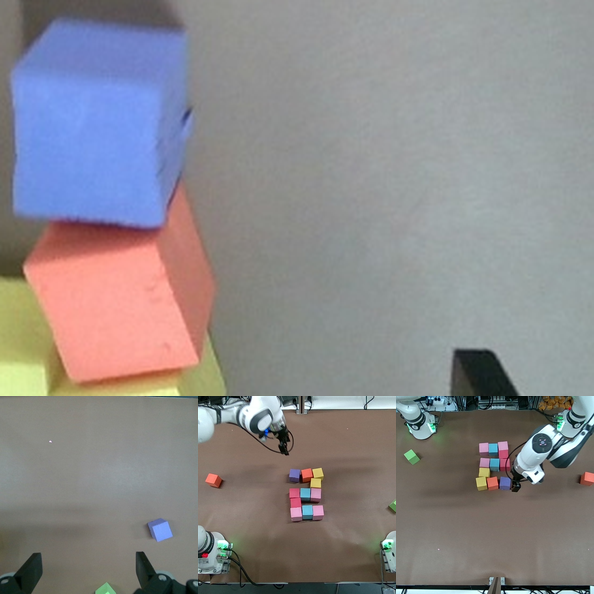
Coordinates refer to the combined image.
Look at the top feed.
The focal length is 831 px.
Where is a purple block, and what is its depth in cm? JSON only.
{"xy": [103, 125], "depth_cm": 30.9}
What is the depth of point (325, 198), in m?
0.385
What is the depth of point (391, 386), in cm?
42.1
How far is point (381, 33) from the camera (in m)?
0.355
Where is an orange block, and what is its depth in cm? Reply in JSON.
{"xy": [120, 294], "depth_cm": 33.2}
